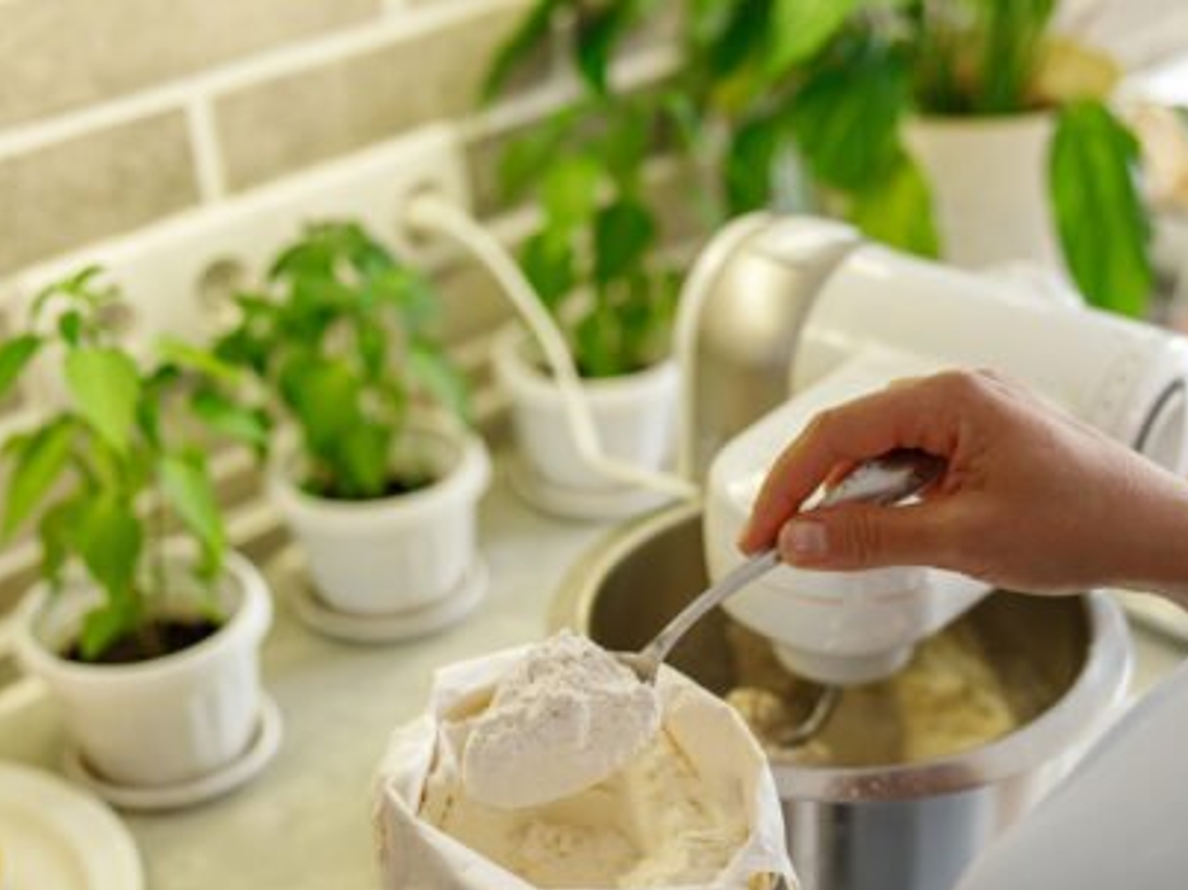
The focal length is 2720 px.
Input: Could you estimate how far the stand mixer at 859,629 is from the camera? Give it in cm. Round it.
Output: around 106 centimeters
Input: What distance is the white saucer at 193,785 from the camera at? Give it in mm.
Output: around 1208 millimeters
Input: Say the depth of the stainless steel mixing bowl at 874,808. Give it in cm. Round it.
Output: around 103 centimeters
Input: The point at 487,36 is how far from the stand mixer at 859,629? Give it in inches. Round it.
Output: around 19 inches
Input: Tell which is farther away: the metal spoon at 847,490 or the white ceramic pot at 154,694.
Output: the white ceramic pot
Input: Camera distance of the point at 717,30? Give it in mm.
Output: around 1426 millimeters
